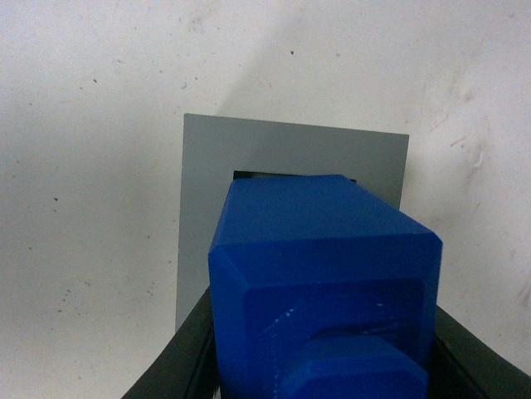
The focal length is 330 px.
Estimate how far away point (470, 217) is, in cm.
22.8
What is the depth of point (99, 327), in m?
0.22
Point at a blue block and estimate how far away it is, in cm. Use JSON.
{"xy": [314, 259], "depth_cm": 6.2}
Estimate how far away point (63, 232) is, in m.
0.21
